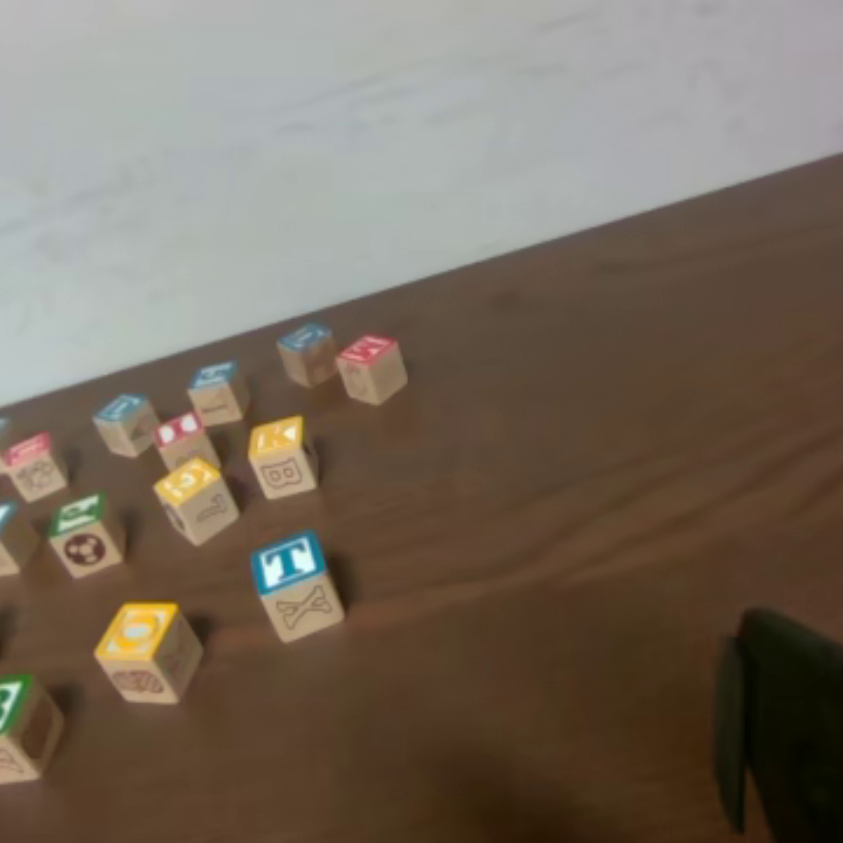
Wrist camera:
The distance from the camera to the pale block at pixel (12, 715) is 30.2 cm.
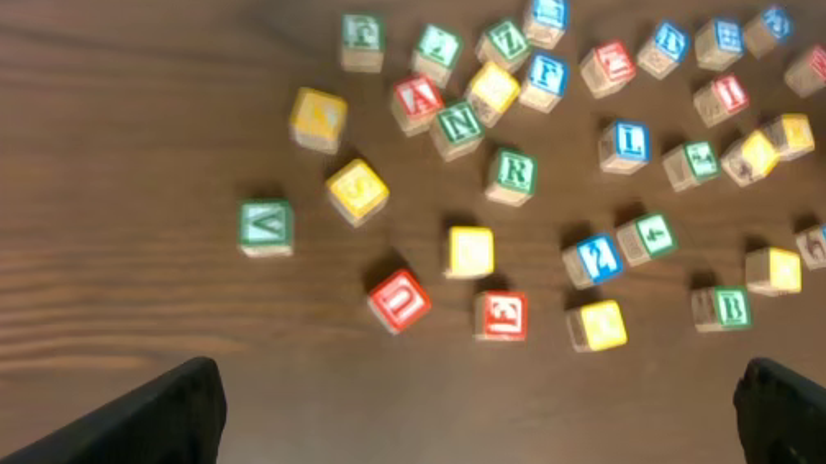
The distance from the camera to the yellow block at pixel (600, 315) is 38.6 cm.
